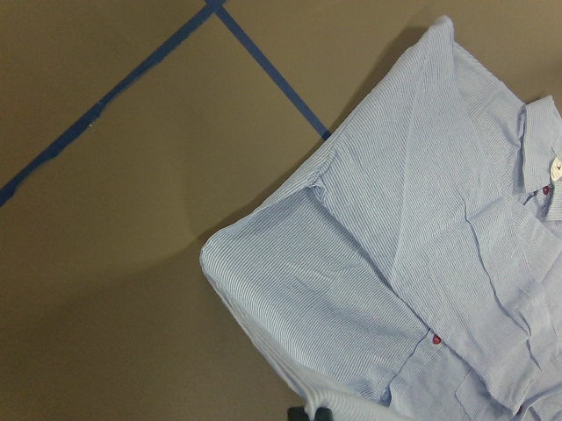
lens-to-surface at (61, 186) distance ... 34.0 centimeters
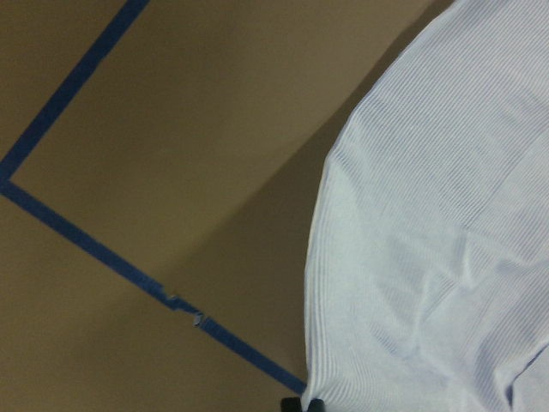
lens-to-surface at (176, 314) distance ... 27.0 centimeters
